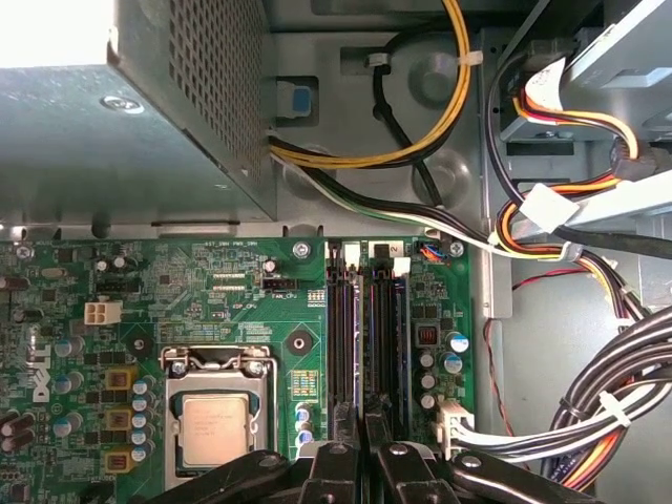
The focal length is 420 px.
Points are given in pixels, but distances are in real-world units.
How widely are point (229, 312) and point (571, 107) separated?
0.542ft

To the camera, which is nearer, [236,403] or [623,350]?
[623,350]

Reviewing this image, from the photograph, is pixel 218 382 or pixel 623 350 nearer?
pixel 623 350

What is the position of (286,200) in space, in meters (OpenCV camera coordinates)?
(-0.024, -0.028, 0.205)

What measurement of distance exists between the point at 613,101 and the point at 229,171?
0.145 metres

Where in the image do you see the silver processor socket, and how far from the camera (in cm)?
(215,421), 18.6 cm

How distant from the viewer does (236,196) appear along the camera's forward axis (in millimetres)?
147

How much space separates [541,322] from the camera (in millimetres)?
207

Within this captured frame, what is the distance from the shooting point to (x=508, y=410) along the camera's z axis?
0.202 m

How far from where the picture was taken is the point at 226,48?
0.116 metres

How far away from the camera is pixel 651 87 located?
5.74 inches

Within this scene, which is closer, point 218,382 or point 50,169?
point 50,169

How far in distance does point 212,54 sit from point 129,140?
34mm

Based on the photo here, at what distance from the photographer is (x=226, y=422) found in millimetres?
186

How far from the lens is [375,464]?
0.106 meters

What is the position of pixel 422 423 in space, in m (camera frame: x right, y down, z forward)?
(0.038, 0.073, 0.181)

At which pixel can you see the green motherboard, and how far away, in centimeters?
(211, 285), 19.5 centimeters

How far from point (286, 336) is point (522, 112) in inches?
5.35

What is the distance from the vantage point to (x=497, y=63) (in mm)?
204
